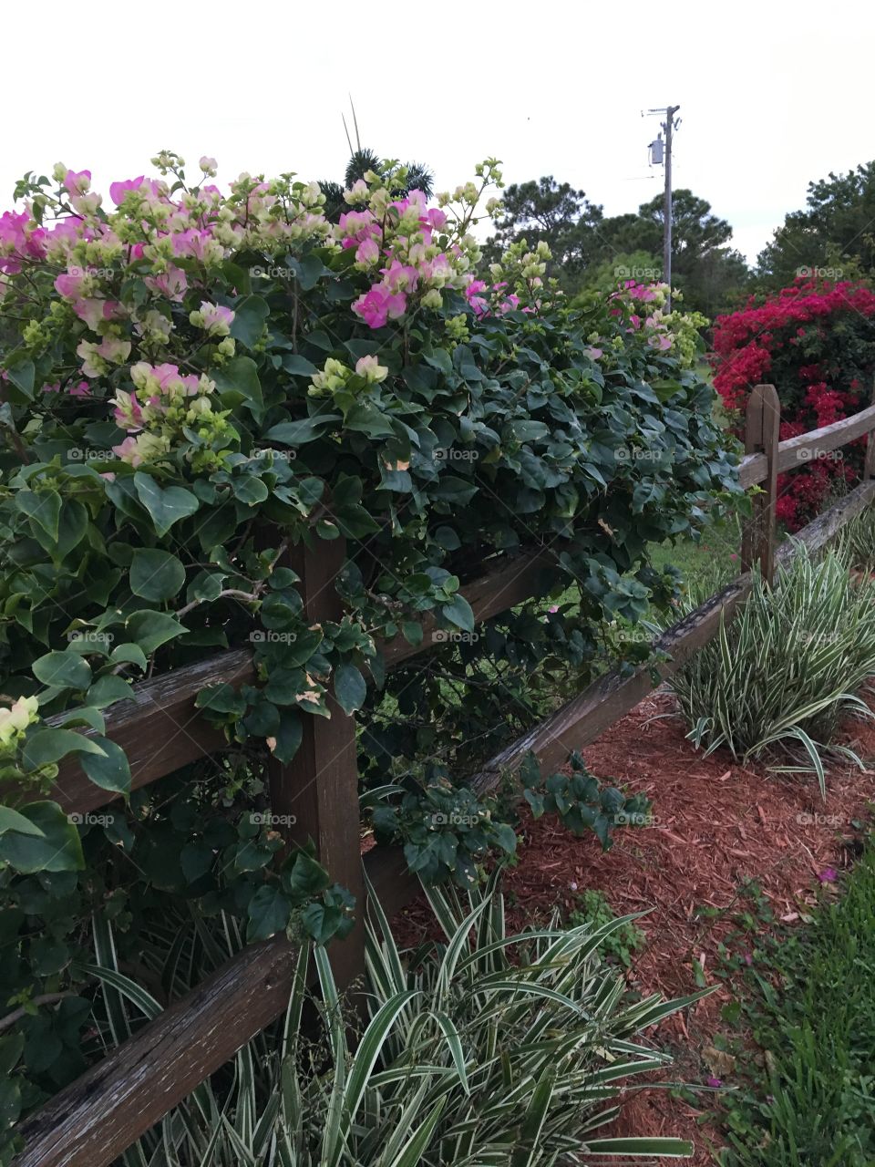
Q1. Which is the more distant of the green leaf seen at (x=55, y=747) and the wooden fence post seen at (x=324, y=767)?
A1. wooden fence post

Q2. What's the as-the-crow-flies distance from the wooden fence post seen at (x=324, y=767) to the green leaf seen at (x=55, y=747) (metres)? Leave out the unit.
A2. 0.91

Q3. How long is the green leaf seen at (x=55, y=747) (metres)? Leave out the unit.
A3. 0.11

